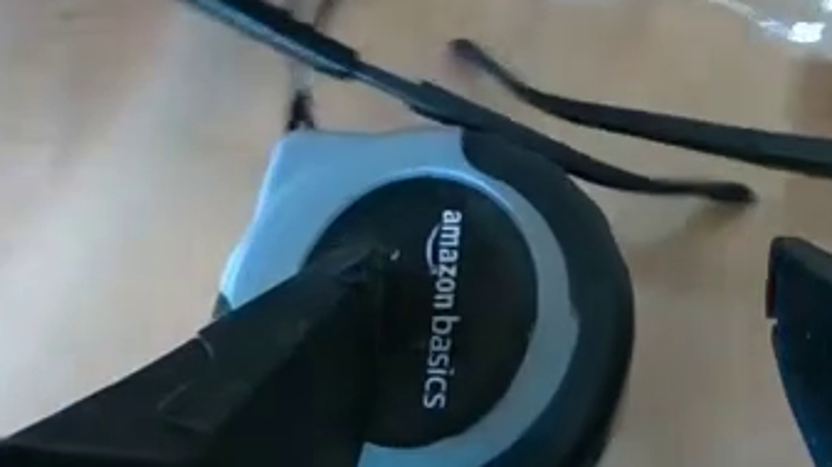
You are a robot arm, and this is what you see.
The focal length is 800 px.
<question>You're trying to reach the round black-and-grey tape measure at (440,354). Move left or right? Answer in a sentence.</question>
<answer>In the photo, the round black-and-grey tape measure at (440,354) is found to the left of the gripper.</answer>
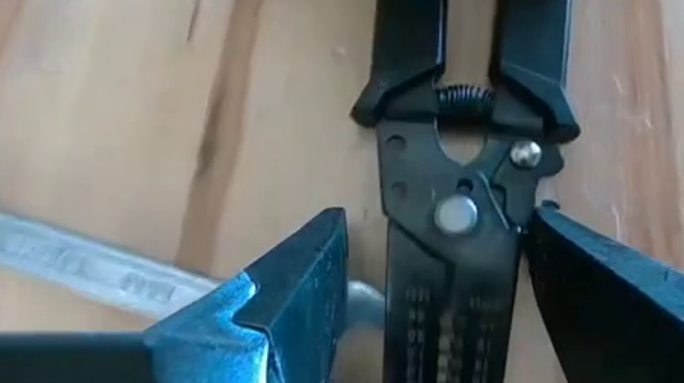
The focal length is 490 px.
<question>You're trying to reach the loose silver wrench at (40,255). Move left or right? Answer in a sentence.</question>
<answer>In the photo, the loose silver wrench at (40,255) is found to the left of the gripper.</answer>
